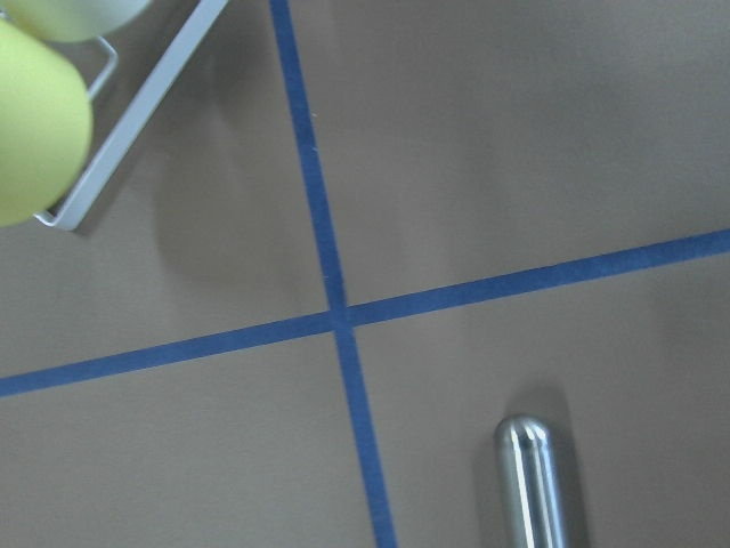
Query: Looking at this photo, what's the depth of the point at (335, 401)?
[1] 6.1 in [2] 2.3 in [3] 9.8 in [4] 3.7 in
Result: 3
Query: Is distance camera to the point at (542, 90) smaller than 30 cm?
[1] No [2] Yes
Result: 2
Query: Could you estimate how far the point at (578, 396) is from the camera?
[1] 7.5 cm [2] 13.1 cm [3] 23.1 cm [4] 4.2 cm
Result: 3
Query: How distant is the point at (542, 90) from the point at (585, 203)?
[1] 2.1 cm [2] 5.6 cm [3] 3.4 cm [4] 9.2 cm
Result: 2
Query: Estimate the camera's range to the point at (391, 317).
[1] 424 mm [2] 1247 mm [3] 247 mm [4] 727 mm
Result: 3
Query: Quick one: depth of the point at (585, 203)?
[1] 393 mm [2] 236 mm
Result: 2
